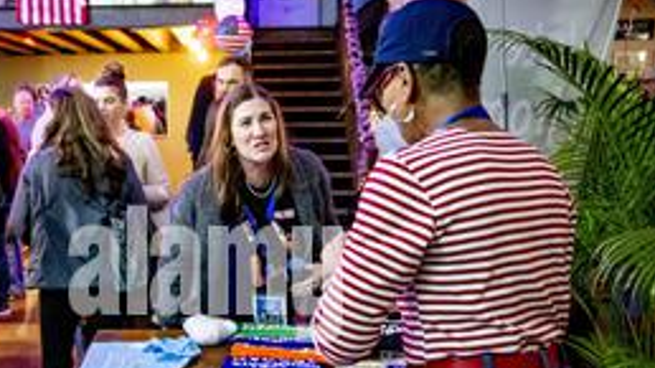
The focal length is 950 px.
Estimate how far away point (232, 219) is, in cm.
293.3
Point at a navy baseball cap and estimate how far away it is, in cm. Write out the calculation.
Pixel: (417, 34)
Edge pixels: (364, 92), (465, 3)
Apparent size = sqrt((465 - 364)^2 + (92 - 3)^2) = 135 px
Physical size: about 24.0 cm
Distance = focal length * physical size / apparent size = 950 * 24.0 / 135 = 168.9 cm
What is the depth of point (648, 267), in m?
2.316
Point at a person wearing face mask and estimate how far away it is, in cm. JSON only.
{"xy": [470, 348], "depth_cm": 166.8}
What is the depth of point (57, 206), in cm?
356.0
